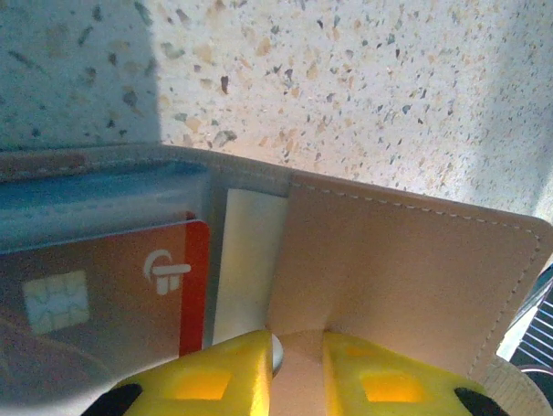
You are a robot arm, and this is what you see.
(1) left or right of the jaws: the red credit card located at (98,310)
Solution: Left
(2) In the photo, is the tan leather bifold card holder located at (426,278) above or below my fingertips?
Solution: Above
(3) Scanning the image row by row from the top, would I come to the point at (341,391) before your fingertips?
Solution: No
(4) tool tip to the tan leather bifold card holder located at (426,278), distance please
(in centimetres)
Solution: 4 cm
